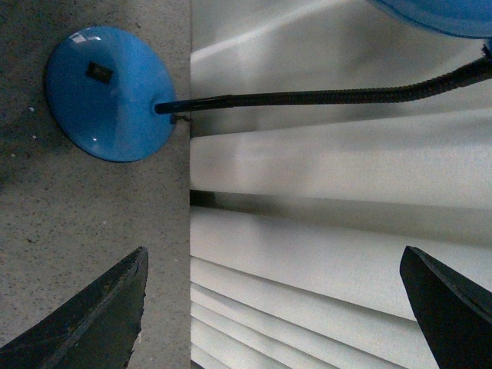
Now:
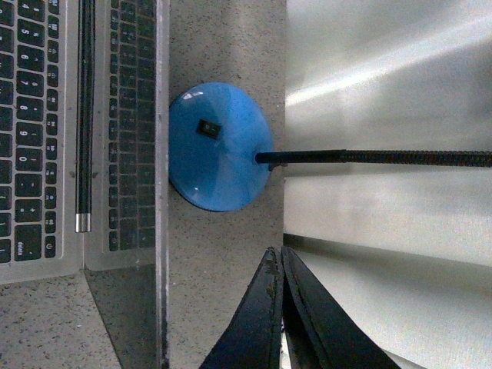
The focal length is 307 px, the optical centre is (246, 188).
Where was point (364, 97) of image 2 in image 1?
[258, 51]
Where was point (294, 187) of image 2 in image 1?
[200, 144]
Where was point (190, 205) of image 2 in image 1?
[85, 154]
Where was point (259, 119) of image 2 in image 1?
[160, 71]
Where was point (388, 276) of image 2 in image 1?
[279, 217]
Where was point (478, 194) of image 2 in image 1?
[342, 135]
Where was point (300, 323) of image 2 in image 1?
on the gripper
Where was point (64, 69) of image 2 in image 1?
out of view
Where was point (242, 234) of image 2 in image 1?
[145, 186]
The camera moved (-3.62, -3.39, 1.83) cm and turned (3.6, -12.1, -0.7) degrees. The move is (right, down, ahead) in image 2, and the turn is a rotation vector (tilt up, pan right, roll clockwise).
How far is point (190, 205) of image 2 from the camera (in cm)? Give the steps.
Same point in image 1: (85, 154)
Lens distortion: small
Without the rotation = (85, 154) rotated by (-3.6, 12.1, 0.7) degrees = (161, 174)
Shift in y = 174 − 205 = -31 px
Pixels from centre = 174 − 188 = -14 px
Depth = (focal length × move down − pixels from centre × move ahead) / shift = (307 × (-3.39) − (-14) × 1.83) / (-31) = (-1040.73 − (-25.62)) / (-31) = -1015.11 / (-31) = 32.7 cm
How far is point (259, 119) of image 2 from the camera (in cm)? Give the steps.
Same point in image 1: (160, 71)
Lens distortion: small
Without the rotation = (160, 71) rotated by (-3.6, 12.1, 0.7) degrees = (229, 96)
Shift in x = 229 − 259 = -30 px
Pixels from centre = 229 − 246 = -17 px
Depth = (focal length × move right − pixels from centre × move ahead) / shift = (307 × (-3.62) − (-17) × 1.83) / (-30) = (-1111.34 − (-31.11)) / (-30) = -1080.23 / (-30) = 36.0 cm
